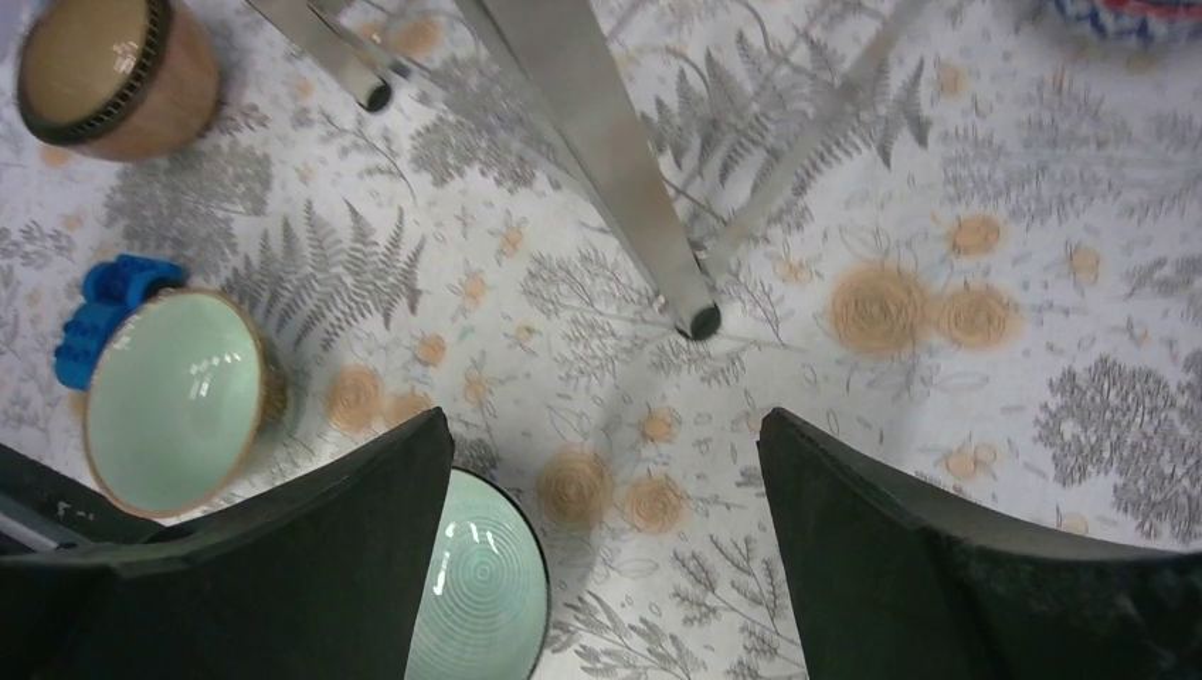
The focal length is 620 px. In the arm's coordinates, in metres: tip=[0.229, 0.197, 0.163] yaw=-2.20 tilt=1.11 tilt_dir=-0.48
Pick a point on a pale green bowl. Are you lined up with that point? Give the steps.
Pale green bowl: at (186, 388)
Where the gripper would land if lowered straight down: (702, 452)
Error right in the picture ≈ -0.294 m
Error up in the picture ≈ 0.038 m
Picture right, in the arm's axes = (cos(yaw), sin(yaw)) = (cos(-2.20), sin(-2.20)) = (-0.589, -0.808)
Picture up, in the arm's axes = (-sin(yaw), cos(yaw)) = (0.808, -0.589)
Move = error right * picture right + error up * picture up = -0.294 * (-0.589, -0.808) + 0.038 * (0.808, -0.589) = (0.204, 0.215) m
New position = tip + move = (0.229, 0.197) + (0.204, 0.215) = (0.433, 0.412) m
Distance to move = sqrt(0.204^2 + 0.215^2) = 0.296 m
Lined up (within 0.02 m)? 0.296 >= 0.02, so no
